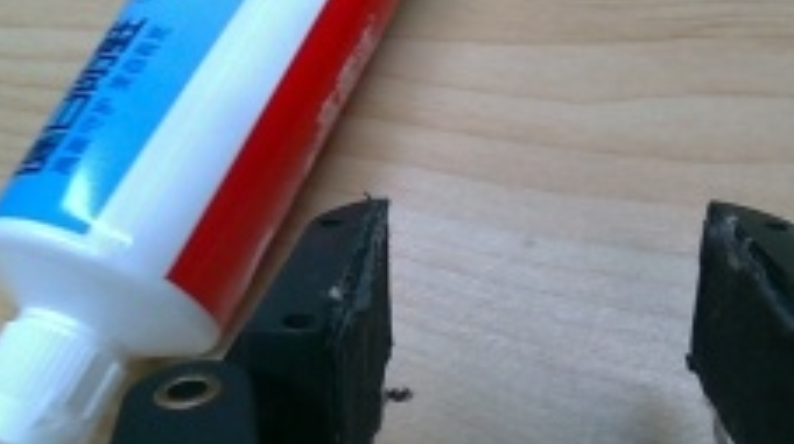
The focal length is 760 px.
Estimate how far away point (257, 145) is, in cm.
11.9
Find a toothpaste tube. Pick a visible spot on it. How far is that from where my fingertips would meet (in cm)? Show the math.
Where the fingertips would meet: at (541, 278), depth ≈ 11.2 cm
Toothpaste tube: at (134, 215), depth ≈ 10.5 cm
Forward = object depth - fingertip depth = 10.5 - 11.2 = -0.7 cm
Right of the fingertips ≈ -5.7 cm
Down from the fingertips ≈ -0.9 cm
Straight-line distance = √(forward² + right² + down²) = √((-0.7)² + (-5.7)² + (-0.9)²) = 5.8 cm
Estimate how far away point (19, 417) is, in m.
0.10
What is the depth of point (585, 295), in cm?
13.3
